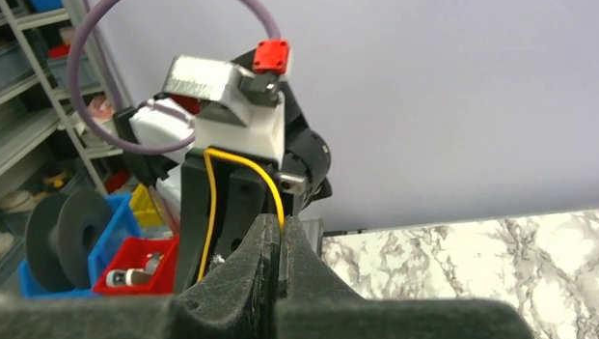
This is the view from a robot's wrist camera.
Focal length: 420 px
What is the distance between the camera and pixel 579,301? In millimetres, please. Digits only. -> 601
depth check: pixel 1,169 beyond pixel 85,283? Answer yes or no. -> yes
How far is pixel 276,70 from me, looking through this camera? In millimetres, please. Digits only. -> 228
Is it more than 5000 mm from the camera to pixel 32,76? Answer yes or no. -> no
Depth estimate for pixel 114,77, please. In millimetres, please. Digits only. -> 731
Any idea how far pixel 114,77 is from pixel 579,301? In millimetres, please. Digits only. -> 821
